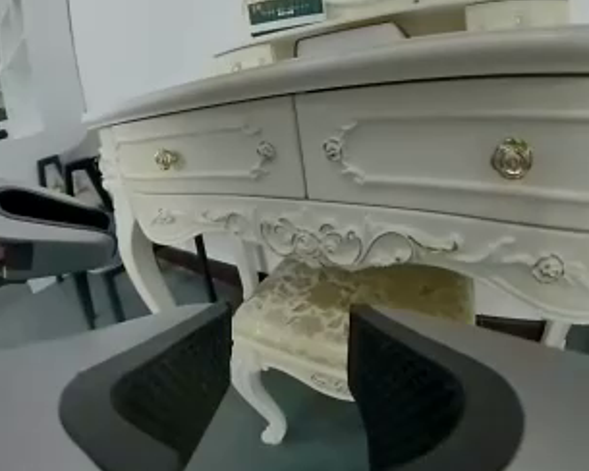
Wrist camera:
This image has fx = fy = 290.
What's the z-distance of point (x=153, y=10) from the camera in cm? A rough figure will do. Use a full sentence. -> In this image, the depth of point (x=153, y=10) is roughly 63 cm.
camera to point (x=39, y=51) longer than camera to the stool @ (x=315, y=327)? -> Yes
ok so point (x=197, y=414) and point (x=495, y=91), which one is further away from the camera in this shot
Use a full sentence. -> Checking point (x=197, y=414) against point (x=495, y=91), the farther from the camera turns out to be point (x=495, y=91).
How far away from the viewer does point (x=288, y=342) sit in cm? A rough figure will do. Use a full sentence. -> The z-distance from the camera to point (x=288, y=342) is 39 cm.
What's the range from the camera to point (x=367, y=240) in cm? A rough figure will do. Use a full sentence. -> From where the picture was taken, point (x=367, y=240) is about 28 cm away.
how far away is point (x=387, y=246) from the camera in this shot
Use cm. A rough figure will do. Use a full sentence. -> Point (x=387, y=246) lies at roughly 27 cm from the camera.
